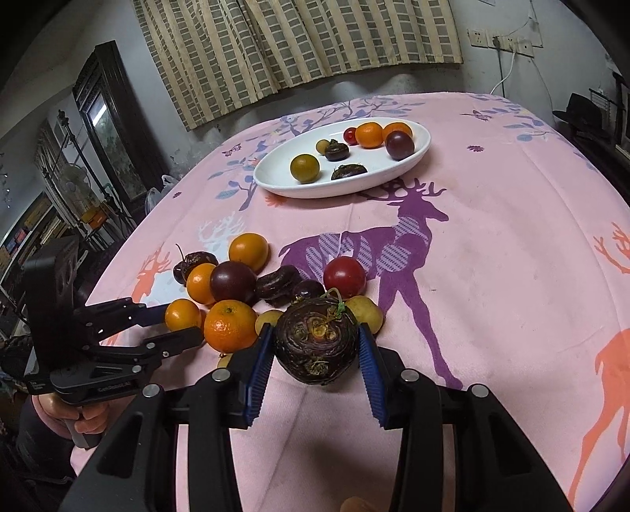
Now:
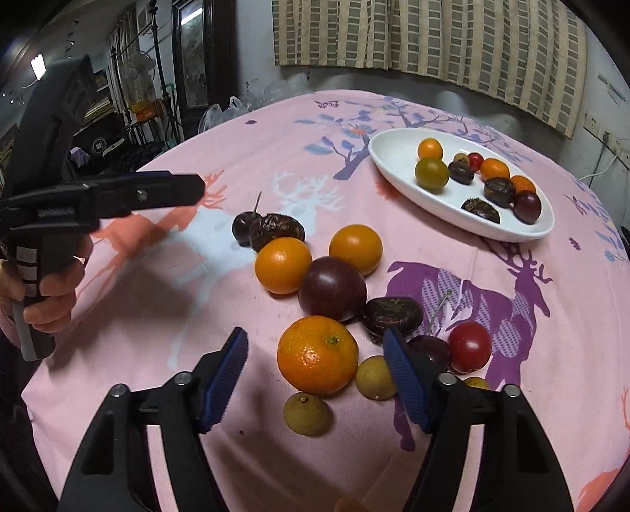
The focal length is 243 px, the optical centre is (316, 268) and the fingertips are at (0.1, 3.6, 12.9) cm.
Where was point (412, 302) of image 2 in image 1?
[283, 266]
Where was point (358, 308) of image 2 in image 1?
[252, 287]
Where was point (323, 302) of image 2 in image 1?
[224, 292]
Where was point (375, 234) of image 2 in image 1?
[256, 235]
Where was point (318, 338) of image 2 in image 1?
[219, 312]
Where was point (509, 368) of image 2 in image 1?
[400, 279]
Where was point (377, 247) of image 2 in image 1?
[261, 243]
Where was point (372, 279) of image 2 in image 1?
[268, 266]
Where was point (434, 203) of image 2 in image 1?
[306, 189]
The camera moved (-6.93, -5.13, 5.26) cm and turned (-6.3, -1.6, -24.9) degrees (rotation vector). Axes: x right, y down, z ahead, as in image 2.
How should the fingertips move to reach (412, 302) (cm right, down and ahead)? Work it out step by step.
Match in image 1: (283, 266)
Lens distortion: small
Corrected for the turn = (283, 266) rotated by (6.3, 1.6, 24.9) degrees = (299, 228)
Disparity in x = 299 - 412 = -113 px
Pixels from centre = 299 - 316 = -17 px
Depth = (focal length × move right - pixels from centre × move ahead) / disparity = (243 × (-6.93) - (-17) × 5.26) / (-113) = (-1683.99 - (-89.42)) / (-113) = -1594.57 / (-113) = 14.1 cm
Right of the camera ≈ 5.9 cm
Down from the camera ≈ 2.1 cm
From the fingertips = (right, down, depth) - fingertips = (5.9, 2.1, 14.1) - (0.1, 3.6, 12.9) = (5.8, -1.5, 1.2) cm
Between the fingers? no
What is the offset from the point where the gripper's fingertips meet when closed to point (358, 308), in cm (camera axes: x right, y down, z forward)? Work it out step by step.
Match in image 1: (252, 287)
Lens distortion: small
Corrected for the turn = (252, 287) rotated by (6.3, 1.6, 24.9) degrees = (262, 234)
Disparity in x = 262 - 358 = -96 px
Pixels from centre = 262 - 316 = -54 px
Depth = (focal length × move right - pixels from centre × move ahead) / disparity = (243 × (-6.93) - (-54) × 5.26) / (-96) = (-1683.99 - (-284.04)) / (-96) = -1399.95 / (-96) = 14.6 cm
Right of the camera = (x - centre x) × depth / focal length = (358 - 316) × 14.6 / 243 = 2.5 cm
Down from the camera = (y - centre y) × depth / focal length = (308 - 268) × 14.6 / 243 = 2.4 cm
From the fingertips = (right, down, depth) - fingertips = (2.5, 2.4, 14.6) - (0.1, 3.6, 12.9) = (2.4, -1.2, 1.7) cm
Between the fingers? no
